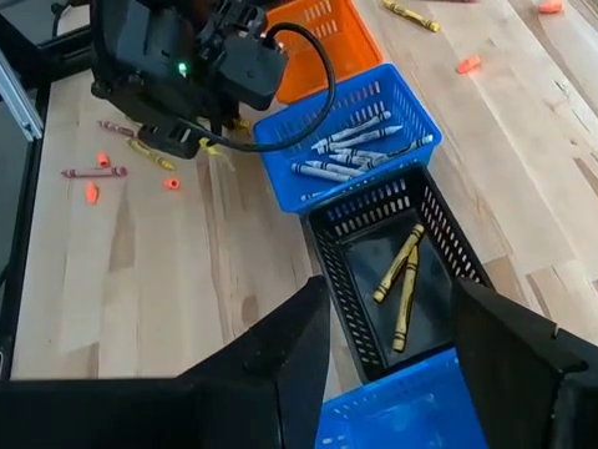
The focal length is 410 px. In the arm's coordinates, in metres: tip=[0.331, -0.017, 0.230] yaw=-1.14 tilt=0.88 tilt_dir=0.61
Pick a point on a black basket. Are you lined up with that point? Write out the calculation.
Black basket: pixel (451, 255)
Spot straight below the gripper: (435, 394)
Gap right in the image ≈ 0.022 m
Gap up in the image ≈ 0.105 m
Image right, in the arm's axes = (cos(yaw), sin(yaw)) = (cos(-1.14), sin(-1.14)) = (0.418, -0.909)
Image up, in the arm's axes = (-sin(yaw), cos(yaw)) = (0.909, 0.418)
Move = gap right * image right + gap up * image up = 0.022 * (0.418, -0.909) + 0.105 * (0.909, 0.418) = (0.105, 0.024) m
Target = tip + move = (0.331, -0.017) + (0.105, 0.024) = (0.436, 0.007) m
Distance to move = sqrt(0.105^2 + 0.024^2) = 0.108 m
Lined up (within 0.02 m)? 0.108 >= 0.02, so no
